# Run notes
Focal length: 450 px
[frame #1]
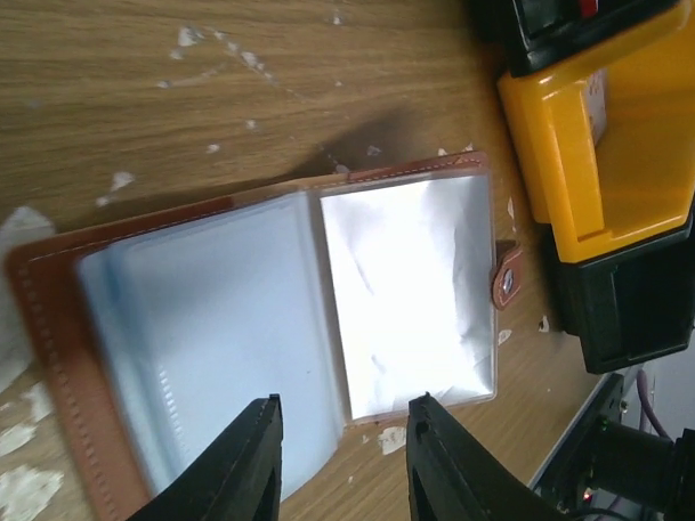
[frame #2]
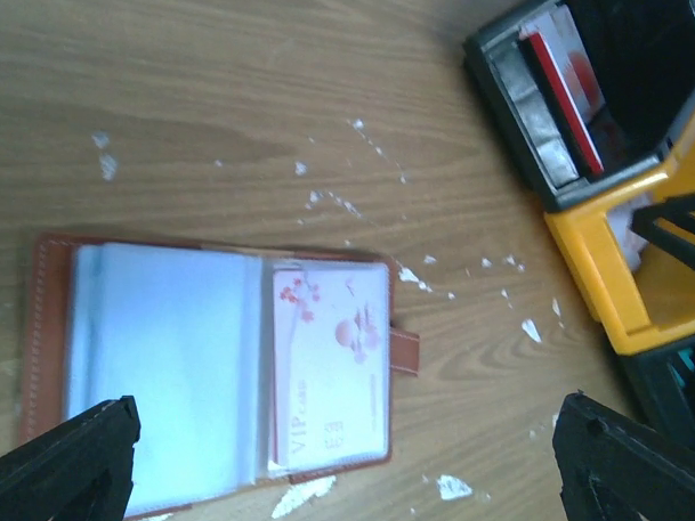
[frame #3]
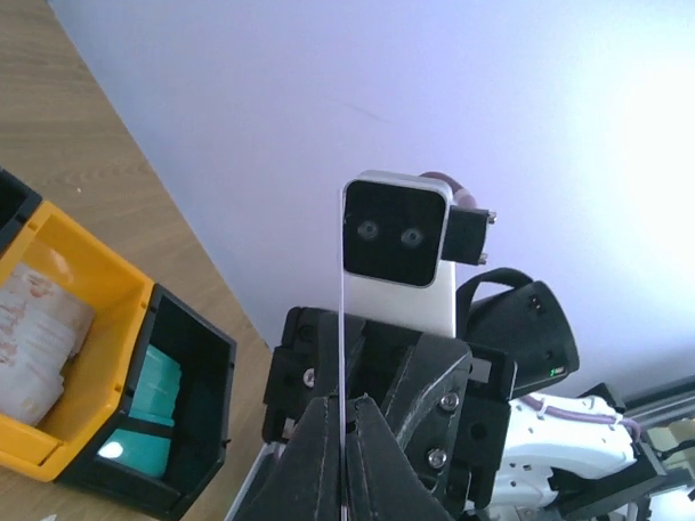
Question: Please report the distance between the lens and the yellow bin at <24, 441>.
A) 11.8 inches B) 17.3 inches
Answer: A) 11.8 inches

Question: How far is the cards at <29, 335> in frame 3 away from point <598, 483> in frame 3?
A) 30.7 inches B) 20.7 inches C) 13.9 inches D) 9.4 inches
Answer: B) 20.7 inches

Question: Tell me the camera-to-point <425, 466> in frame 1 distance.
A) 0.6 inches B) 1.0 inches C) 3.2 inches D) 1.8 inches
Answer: C) 3.2 inches

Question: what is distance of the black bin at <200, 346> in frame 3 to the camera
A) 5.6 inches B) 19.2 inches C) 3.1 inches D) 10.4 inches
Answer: B) 19.2 inches

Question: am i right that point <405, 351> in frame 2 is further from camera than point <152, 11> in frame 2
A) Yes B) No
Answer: A) Yes

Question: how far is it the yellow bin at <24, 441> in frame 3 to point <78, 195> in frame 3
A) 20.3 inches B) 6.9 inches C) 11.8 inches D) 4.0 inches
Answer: C) 11.8 inches

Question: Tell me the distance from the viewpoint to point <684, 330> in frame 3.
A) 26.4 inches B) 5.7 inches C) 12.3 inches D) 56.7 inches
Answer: A) 26.4 inches

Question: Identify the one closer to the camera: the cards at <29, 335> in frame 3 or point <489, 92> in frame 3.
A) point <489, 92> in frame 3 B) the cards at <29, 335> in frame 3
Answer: B) the cards at <29, 335> in frame 3

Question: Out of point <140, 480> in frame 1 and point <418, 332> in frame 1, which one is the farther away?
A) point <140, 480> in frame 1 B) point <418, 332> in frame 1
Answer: B) point <418, 332> in frame 1

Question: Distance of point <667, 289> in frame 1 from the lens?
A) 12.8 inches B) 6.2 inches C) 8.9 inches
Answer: A) 12.8 inches

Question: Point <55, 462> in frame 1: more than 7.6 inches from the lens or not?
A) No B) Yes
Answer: A) No

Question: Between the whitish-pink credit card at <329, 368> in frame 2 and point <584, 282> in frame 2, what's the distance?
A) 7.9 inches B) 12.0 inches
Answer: A) 7.9 inches

